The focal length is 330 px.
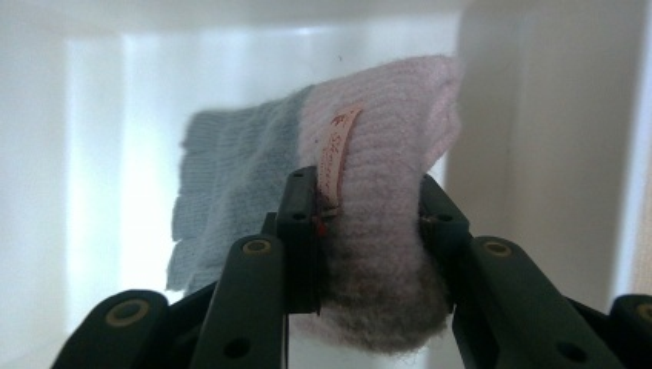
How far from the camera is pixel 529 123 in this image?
0.150m

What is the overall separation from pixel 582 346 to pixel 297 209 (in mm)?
58

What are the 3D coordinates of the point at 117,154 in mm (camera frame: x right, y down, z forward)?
(-136, -20, 217)

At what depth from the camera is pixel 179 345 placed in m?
0.061

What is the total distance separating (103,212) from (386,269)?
216 mm

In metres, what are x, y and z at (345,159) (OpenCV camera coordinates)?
(0.005, -0.007, 0.095)

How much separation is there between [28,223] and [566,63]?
0.308 m

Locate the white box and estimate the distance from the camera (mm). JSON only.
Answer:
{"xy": [538, 154], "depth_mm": 150}

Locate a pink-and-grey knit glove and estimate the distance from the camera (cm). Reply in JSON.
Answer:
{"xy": [368, 200], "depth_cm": 8.7}

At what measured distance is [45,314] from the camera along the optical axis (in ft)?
0.717

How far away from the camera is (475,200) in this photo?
0.158 metres

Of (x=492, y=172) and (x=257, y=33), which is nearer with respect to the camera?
(x=492, y=172)

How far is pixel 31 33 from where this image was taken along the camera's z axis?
0.205 metres

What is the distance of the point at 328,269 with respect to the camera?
8.9 cm

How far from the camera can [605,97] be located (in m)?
0.143

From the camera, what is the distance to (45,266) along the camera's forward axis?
0.710ft

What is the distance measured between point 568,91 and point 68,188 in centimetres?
29.8

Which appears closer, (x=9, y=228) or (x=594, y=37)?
(x=594, y=37)

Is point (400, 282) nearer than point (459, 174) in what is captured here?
Yes
